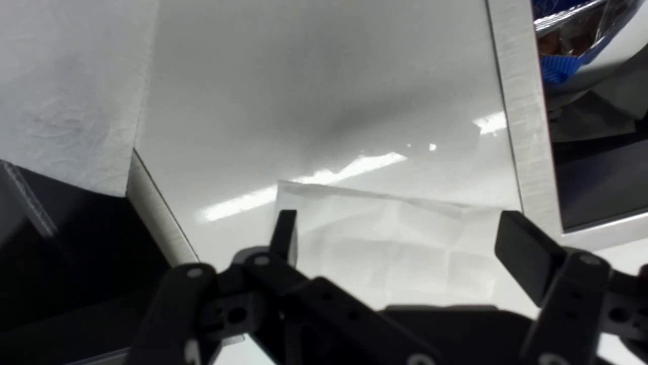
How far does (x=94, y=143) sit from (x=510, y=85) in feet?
0.676

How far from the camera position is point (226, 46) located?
173 millimetres

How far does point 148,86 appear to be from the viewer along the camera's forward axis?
0.595 feet

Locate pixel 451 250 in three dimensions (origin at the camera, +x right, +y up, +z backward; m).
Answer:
(0.071, -0.038, -0.211)

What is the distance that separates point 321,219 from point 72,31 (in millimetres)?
150

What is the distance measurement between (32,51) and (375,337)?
0.663 ft

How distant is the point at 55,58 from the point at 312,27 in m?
0.123

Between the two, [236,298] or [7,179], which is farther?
[7,179]

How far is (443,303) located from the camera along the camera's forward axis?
22.7 centimetres

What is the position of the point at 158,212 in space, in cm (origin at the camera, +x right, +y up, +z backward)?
(-9.4, -1.6, -20.7)

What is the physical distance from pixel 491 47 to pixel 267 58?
10.3 cm

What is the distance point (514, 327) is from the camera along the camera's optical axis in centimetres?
8.9

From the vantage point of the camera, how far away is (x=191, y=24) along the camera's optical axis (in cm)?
17.0

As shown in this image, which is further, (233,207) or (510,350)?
(233,207)

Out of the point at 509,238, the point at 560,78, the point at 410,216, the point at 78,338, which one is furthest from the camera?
the point at 560,78

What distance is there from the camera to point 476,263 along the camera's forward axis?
0.214 m

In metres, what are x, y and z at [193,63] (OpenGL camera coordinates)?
(-0.063, 0.057, -0.176)

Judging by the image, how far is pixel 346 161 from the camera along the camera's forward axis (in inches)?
7.59

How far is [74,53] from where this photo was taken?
0.175 metres

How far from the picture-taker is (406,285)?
0.222 metres

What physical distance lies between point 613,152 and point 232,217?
0.259 m

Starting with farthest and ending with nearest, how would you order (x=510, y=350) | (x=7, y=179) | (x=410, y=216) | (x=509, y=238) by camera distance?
(x=7, y=179) > (x=410, y=216) > (x=509, y=238) > (x=510, y=350)

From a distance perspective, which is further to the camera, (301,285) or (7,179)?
(7,179)
